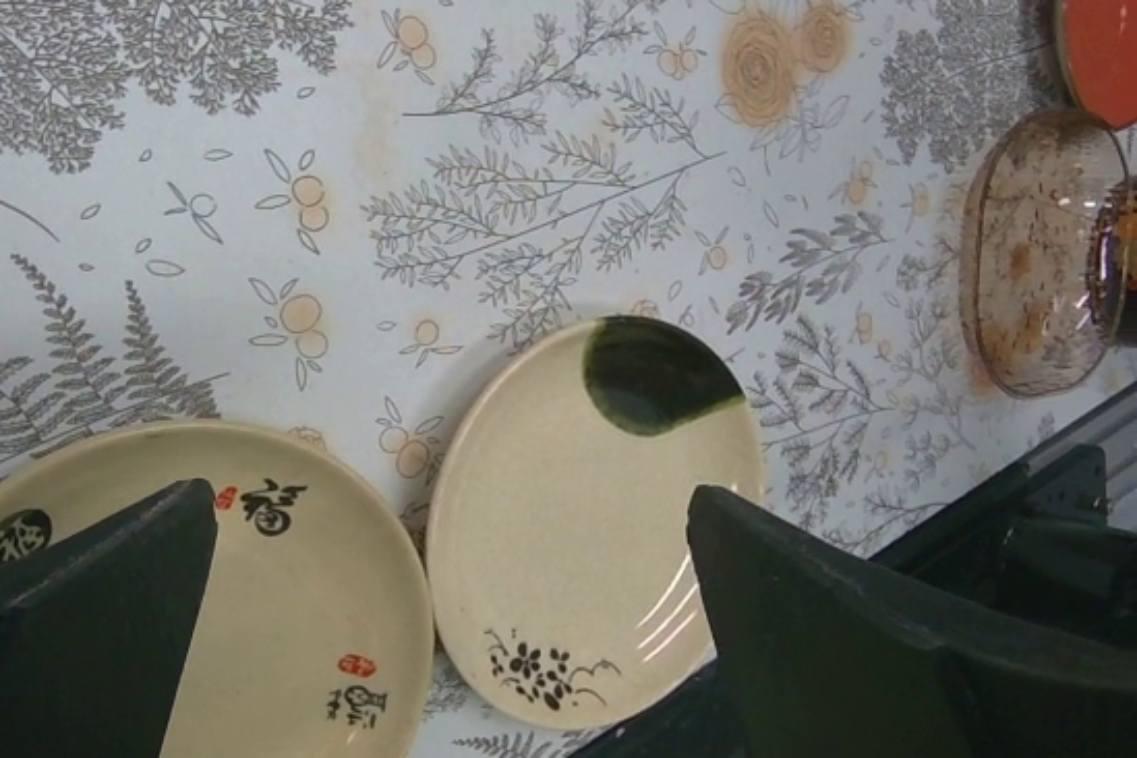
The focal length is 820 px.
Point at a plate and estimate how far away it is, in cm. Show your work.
Location: (568, 609)
Edges: (526, 721), (654, 321)
Apparent size = √((654 − 526)² + (721 − 321)²) = 420 px
Real size ≈ 14.8 cm
Distance = focal length × real size ÷ apparent size = 820 × 14.8 ÷ 420 = 28.9 cm
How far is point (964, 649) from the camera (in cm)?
7.3
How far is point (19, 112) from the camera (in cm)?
20.5
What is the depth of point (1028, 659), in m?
0.070
